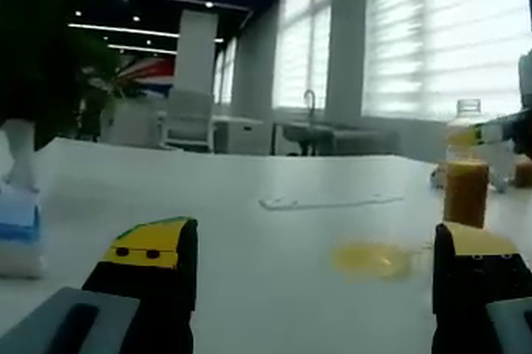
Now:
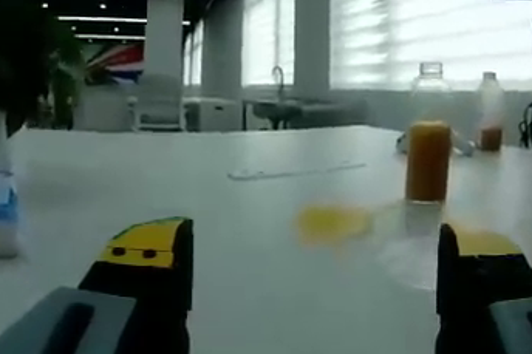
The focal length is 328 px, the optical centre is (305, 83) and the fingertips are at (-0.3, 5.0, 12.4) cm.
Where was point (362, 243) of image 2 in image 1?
[396, 280]
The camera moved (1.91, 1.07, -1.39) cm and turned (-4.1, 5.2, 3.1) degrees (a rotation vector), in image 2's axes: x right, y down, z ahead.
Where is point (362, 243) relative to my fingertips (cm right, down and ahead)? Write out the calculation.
In image 1: (396, 280)
Lens distortion: too large to triangulate
Depth ≈ 32.6 cm
Right of the camera ≈ 6.2 cm
Down from the camera ≈ 17.6 cm
Offset = (right, down, depth) - fingertips = (6.2, 17.6, 32.6) - (-0.3, 5.0, 12.4) = (6.5, 12.6, 20.2) cm
Would the fingertips close on that exact spot? no
